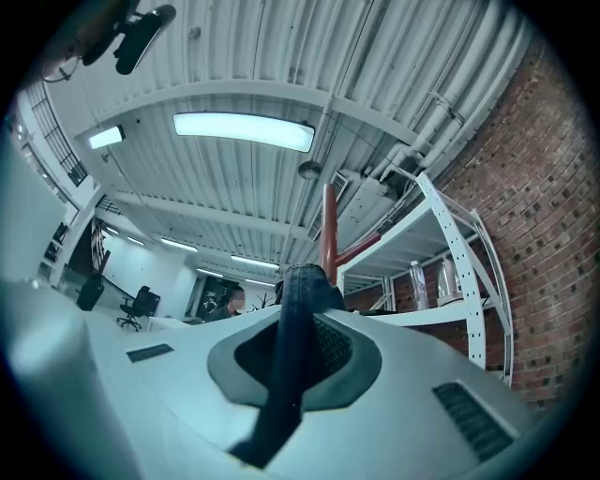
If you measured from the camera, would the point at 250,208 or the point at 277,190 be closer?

the point at 277,190

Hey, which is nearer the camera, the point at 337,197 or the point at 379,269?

the point at 379,269

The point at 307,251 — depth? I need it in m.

3.31m

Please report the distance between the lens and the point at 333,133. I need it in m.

1.15m

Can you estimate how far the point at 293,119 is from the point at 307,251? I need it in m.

2.66m

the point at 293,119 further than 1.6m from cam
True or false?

false

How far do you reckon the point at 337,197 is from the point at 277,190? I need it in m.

0.84m

